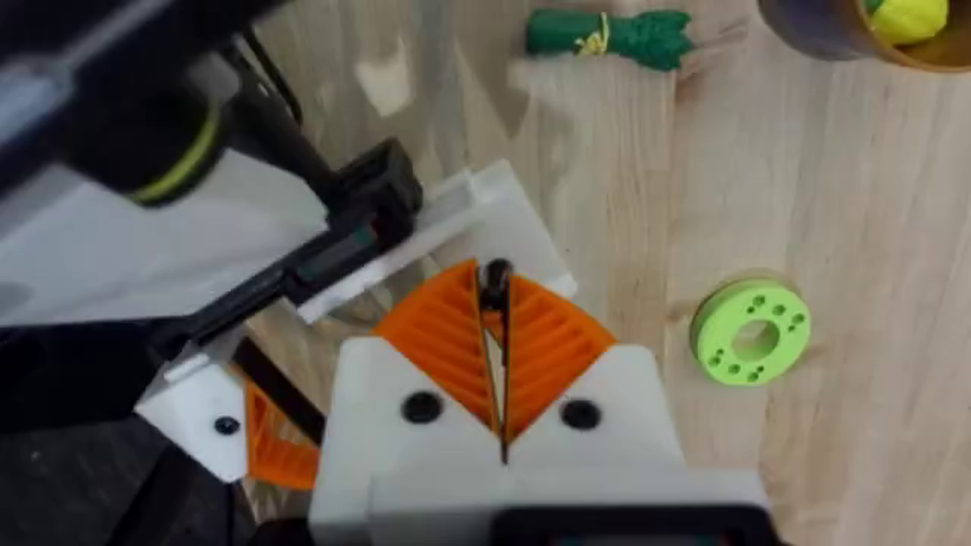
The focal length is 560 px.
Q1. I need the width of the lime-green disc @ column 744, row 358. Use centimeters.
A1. 9.0 cm

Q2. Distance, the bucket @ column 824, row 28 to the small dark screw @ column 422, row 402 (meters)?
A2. 0.309 m

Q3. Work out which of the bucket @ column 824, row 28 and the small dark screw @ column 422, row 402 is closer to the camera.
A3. the small dark screw

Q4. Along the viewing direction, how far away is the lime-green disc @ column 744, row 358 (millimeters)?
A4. 432 mm

